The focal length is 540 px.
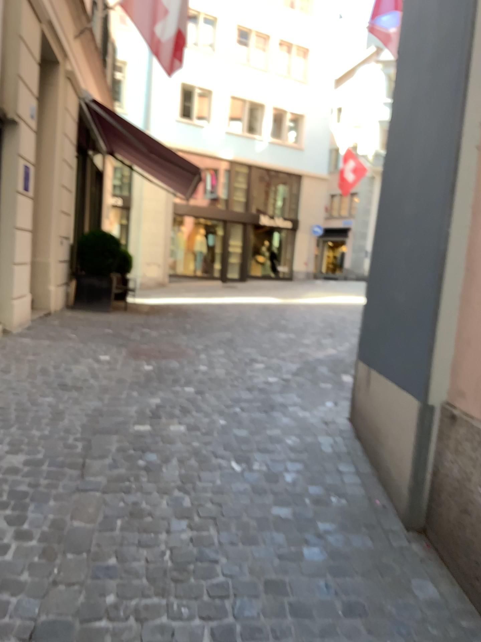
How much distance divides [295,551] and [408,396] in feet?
2.96

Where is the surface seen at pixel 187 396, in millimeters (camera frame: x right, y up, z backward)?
(-394, -565, -3973)

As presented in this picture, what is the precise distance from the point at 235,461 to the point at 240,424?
0.52 m

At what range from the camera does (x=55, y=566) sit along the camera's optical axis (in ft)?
6.80

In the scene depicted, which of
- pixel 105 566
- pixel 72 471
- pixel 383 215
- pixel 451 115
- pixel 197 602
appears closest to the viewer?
pixel 197 602

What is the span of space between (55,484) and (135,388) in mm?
1499

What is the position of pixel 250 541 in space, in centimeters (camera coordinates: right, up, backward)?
(4, -95, -231)

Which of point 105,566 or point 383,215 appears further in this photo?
point 383,215

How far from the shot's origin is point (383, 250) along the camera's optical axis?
319cm

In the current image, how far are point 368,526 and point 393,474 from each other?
38cm

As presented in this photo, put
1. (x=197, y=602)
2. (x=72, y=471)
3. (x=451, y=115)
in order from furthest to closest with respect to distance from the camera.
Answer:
1. (x=72, y=471)
2. (x=451, y=115)
3. (x=197, y=602)

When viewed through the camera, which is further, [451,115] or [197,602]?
[451,115]

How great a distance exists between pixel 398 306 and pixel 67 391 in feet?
7.87

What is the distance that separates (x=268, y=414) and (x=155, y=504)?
1.31 m

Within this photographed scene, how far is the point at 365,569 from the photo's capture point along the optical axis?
2.20 meters

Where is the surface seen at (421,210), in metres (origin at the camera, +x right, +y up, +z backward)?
(0.87, 0.53, -2.64)

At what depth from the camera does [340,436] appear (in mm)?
3354

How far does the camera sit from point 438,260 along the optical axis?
2438 mm

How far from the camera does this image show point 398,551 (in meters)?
2.33

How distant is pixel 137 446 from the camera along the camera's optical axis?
3086mm

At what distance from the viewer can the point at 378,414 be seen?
305 centimetres

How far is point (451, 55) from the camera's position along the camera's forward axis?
2479 mm

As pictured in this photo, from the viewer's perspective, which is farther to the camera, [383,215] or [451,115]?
[383,215]
